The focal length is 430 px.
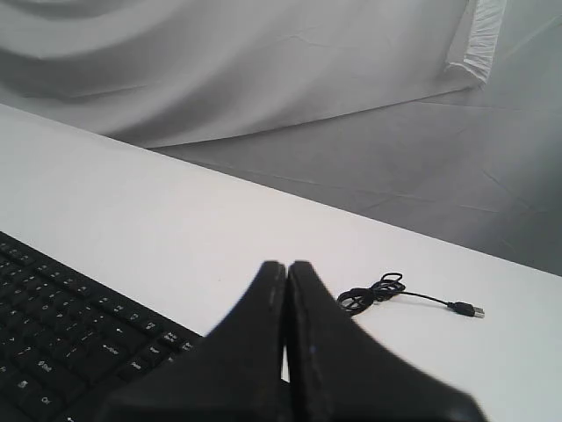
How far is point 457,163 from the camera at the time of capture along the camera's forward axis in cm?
87.1

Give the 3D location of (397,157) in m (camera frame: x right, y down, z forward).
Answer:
(0.247, -0.076, 0.918)

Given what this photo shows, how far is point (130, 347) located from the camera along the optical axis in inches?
13.86

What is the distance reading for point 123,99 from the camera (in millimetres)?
1138

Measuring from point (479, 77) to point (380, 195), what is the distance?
0.304 metres

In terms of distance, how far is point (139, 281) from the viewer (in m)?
0.459

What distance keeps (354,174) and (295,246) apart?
0.457m

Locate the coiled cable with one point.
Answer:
(373, 293)

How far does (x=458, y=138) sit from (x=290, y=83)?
0.368m

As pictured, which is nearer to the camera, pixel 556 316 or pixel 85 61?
pixel 556 316

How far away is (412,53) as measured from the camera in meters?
0.837

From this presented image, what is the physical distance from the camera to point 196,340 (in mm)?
370

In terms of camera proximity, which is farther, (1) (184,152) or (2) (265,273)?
(1) (184,152)

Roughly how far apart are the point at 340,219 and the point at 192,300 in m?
0.272

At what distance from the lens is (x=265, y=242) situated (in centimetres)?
55.5

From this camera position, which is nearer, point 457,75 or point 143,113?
point 457,75

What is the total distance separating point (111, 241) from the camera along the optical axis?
1.714 feet

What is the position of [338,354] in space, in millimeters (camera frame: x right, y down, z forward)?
(9, 26, 70)
